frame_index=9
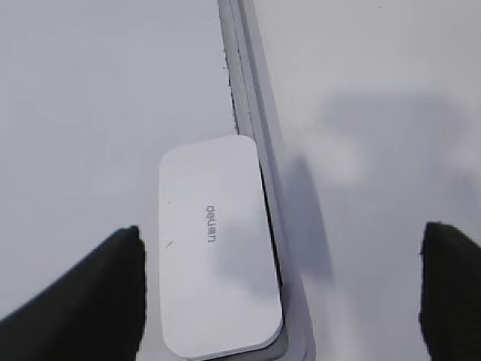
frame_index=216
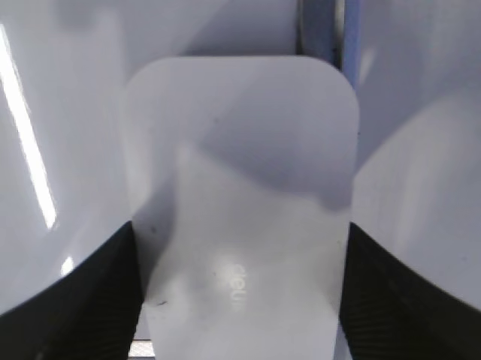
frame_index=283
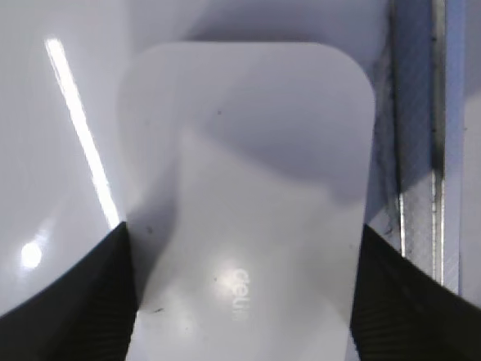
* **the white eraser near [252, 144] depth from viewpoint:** 10.3 cm
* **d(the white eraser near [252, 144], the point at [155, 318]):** 6.1 cm
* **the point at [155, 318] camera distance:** 12.2 cm
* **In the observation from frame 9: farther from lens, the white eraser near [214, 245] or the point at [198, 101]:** the point at [198, 101]
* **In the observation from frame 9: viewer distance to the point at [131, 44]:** 44.6 cm
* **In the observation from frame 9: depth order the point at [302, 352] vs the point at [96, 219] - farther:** the point at [96, 219]
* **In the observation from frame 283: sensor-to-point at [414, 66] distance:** 11.5 cm
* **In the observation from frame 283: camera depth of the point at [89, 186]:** 16.0 cm
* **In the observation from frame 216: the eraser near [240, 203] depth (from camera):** 10.8 cm
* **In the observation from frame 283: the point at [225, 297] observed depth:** 12.1 cm
